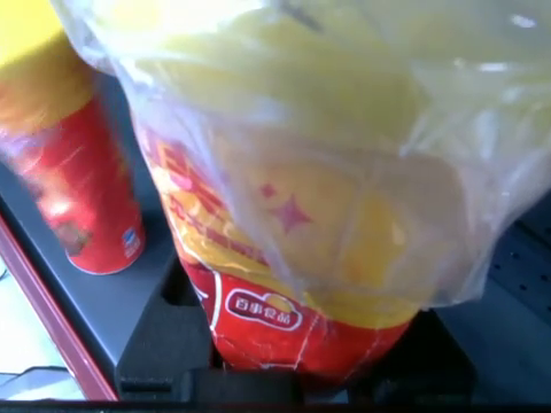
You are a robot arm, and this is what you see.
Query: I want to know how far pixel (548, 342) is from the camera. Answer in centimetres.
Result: Roughly 35.0 centimetres.
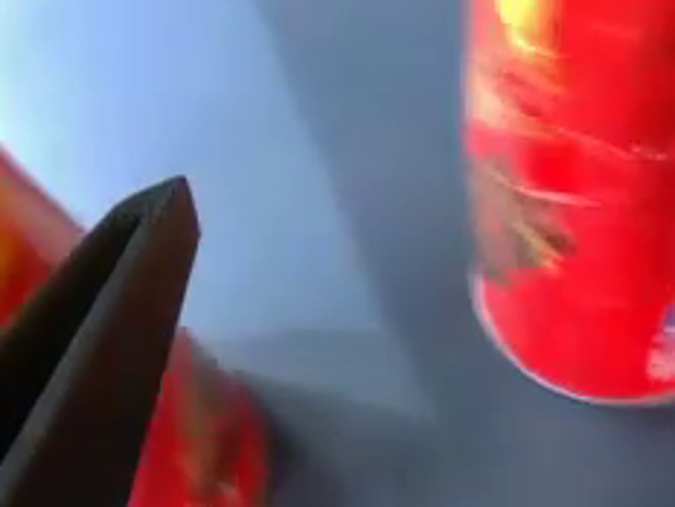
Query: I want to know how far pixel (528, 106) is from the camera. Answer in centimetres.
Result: Roughly 12.8 centimetres.
